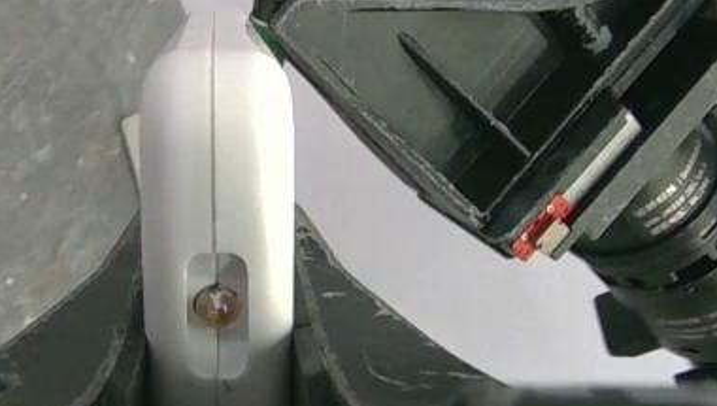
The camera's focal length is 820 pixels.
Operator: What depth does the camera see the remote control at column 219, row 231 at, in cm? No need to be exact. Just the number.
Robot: 9
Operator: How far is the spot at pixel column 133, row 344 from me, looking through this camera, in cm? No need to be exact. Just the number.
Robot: 9
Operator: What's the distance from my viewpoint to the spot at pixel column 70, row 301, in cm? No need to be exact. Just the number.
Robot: 10
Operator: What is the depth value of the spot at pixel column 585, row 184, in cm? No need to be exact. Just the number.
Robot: 23
